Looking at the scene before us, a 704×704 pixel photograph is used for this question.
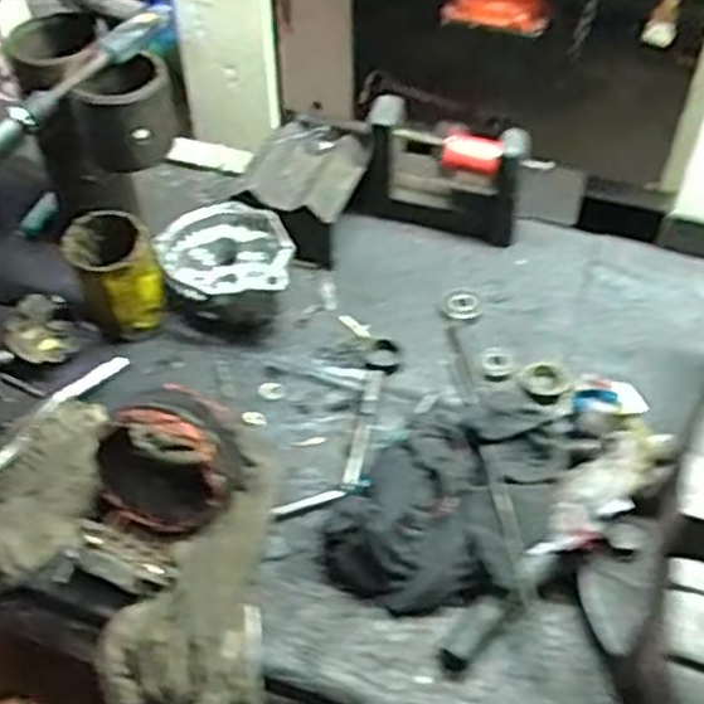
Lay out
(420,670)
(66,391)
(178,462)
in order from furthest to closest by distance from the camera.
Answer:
1. (66,391)
2. (178,462)
3. (420,670)

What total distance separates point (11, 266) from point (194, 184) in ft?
0.769

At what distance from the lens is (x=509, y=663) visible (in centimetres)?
67.4

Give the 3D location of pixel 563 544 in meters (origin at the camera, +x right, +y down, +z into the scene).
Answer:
(0.164, 0.150, 0.670)

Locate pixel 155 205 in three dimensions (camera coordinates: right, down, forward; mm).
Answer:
(-240, -179, 1067)

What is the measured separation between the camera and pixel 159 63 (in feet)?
2.585

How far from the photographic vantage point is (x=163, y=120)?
30.81 inches

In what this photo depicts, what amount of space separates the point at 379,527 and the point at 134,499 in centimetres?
23.7

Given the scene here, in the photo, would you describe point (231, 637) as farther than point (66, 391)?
No

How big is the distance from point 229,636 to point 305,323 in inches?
13.38

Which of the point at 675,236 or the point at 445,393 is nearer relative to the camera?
the point at 445,393

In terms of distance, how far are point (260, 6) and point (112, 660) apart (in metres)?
0.783

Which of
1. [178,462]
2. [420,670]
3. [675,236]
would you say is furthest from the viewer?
[675,236]

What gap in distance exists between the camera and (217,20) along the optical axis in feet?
3.621

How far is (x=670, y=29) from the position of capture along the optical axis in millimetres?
1231

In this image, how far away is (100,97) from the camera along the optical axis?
0.767 m

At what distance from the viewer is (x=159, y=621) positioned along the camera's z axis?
67.7cm

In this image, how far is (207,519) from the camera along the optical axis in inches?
28.34

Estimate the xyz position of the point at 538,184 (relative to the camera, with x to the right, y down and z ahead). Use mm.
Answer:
(274, -246, 1268)

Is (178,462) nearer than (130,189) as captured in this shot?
Yes

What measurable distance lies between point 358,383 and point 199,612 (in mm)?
279

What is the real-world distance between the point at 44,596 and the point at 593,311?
0.601 meters

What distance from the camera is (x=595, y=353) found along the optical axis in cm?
88.0
